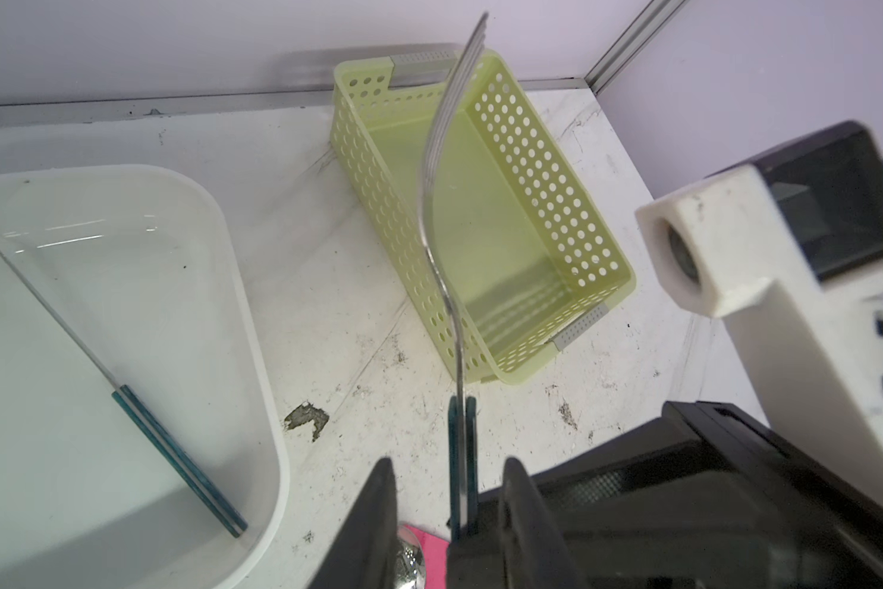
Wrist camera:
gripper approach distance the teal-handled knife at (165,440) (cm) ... 12
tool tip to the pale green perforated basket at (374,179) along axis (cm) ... 28
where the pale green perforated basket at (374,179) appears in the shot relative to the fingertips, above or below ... above
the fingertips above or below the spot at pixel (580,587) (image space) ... above
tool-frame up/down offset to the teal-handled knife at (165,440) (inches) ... down 5
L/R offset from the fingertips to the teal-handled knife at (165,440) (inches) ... left 7
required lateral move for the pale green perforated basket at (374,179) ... left
